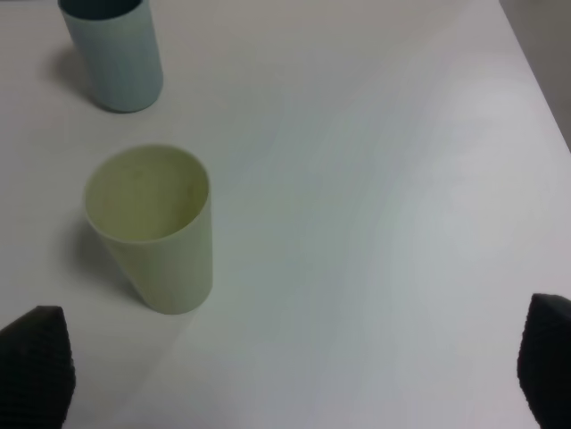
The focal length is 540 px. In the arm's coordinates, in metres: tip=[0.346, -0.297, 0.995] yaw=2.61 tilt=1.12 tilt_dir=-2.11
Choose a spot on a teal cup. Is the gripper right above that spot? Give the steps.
Teal cup: at (114, 53)
Spot straight below the gripper: below the picture
Offset right in the picture ≈ -0.132 m
Offset up in the picture ≈ 0.340 m
Picture right, in the arm's axes = (cos(yaw), sin(yaw)) = (cos(2.61), sin(2.61)) = (-0.862, 0.507)
Picture up, in the arm's axes = (-sin(yaw), cos(yaw)) = (-0.507, -0.862)
Move = offset right * picture right + offset up * picture up = -0.132 * (-0.862, 0.507) + 0.340 * (-0.507, -0.862) = (-0.059, -0.360) m
Target = tip + move = (0.346, -0.297) + (-0.059, -0.360) = (0.287, -0.657) m
Length of the move = sqrt((-0.059)^2 + (-0.360)^2) = 0.365 m
Lined up (within 0.02 m)? 0.365 >= 0.02, so no
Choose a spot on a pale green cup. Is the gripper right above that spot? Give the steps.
Pale green cup: at (156, 229)
Spot straight below the gripper: below the picture
Offset right in the picture ≈ -0.084 m
Offset up in the picture ≈ 0.193 m
Picture right, in the arm's axes = (cos(yaw), sin(yaw)) = (cos(2.61), sin(2.61)) = (-0.862, 0.507)
Picture up, in the arm's axes = (-sin(yaw), cos(yaw)) = (-0.507, -0.862)
Move = offset right * picture right + offset up * picture up = -0.084 * (-0.862, 0.507) + 0.193 * (-0.507, -0.862) = (-0.025, -0.209) m
Target = tip + move = (0.346, -0.297) + (-0.025, -0.209) = (0.321, -0.506) m
Length of the move = sqrt((-0.025)^2 + (-0.209)^2) = 0.210 m
Lined up (within 0.02 m)? 0.210 >= 0.02, so no
